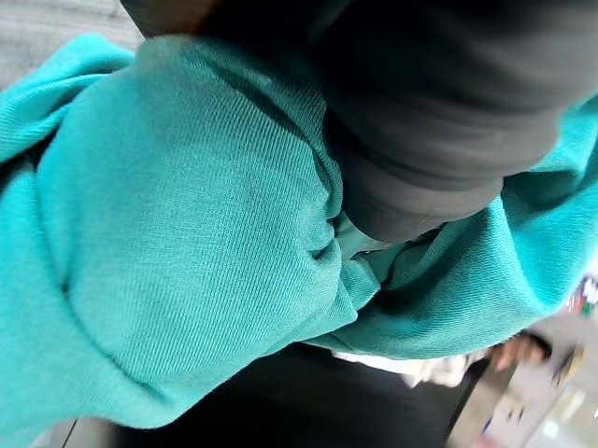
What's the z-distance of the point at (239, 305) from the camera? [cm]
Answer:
6.6 cm.
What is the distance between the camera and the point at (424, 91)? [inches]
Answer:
2.1 in.
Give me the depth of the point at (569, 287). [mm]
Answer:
85 mm.
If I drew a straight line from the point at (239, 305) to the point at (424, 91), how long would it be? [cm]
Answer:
6.0 cm.
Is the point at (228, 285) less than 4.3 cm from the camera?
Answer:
No.
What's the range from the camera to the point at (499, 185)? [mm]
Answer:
73 mm.
